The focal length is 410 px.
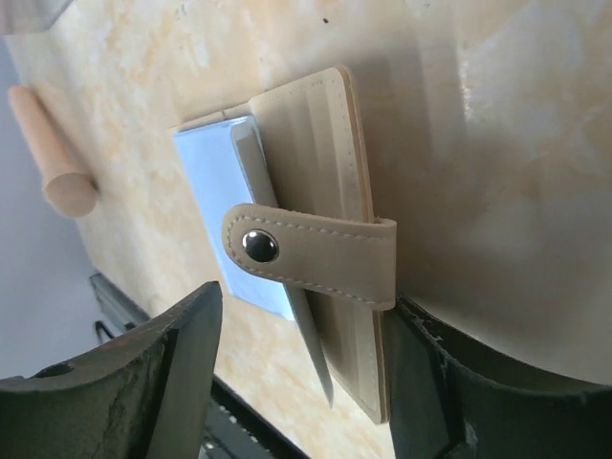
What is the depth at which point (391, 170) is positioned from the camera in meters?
0.131

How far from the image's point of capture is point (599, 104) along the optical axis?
83mm

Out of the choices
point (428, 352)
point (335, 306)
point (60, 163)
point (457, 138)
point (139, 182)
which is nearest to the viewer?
point (428, 352)

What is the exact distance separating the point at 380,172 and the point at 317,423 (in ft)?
0.544

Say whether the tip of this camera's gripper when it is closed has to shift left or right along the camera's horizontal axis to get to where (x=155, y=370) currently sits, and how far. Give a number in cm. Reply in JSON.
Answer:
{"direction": "left", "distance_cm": 2.6}

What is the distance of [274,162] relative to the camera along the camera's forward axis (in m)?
0.142

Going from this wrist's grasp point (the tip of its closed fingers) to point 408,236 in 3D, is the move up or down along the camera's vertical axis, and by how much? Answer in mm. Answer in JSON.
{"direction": "up", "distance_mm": 19}

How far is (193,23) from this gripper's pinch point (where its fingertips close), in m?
0.131

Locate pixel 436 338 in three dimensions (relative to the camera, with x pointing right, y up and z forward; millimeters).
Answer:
(30, -25, 93)

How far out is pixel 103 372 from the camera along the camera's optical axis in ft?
0.230

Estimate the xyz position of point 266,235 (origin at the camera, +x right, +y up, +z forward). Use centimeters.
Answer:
(-1.1, -0.2, 11.2)

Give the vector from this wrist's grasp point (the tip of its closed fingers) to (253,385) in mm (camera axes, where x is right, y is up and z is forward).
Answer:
(-34, -91, 147)

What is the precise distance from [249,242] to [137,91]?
20.4 cm

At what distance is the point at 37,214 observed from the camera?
2.239 feet

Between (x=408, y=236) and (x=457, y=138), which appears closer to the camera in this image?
(x=457, y=138)

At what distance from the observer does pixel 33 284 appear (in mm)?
695

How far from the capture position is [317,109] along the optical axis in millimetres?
112

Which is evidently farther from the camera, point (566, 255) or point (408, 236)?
point (408, 236)

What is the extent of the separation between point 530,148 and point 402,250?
2.13 inches

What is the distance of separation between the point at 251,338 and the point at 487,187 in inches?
7.75

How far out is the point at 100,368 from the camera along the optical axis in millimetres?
73

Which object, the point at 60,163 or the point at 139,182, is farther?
the point at 60,163

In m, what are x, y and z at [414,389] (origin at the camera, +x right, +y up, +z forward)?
(0.025, -0.037, 0.094)

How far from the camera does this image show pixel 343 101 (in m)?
0.103

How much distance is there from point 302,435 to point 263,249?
19.2 centimetres

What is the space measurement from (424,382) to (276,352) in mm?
169

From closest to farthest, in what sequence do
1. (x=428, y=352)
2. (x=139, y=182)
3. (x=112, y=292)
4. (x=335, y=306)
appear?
(x=428, y=352)
(x=335, y=306)
(x=139, y=182)
(x=112, y=292)
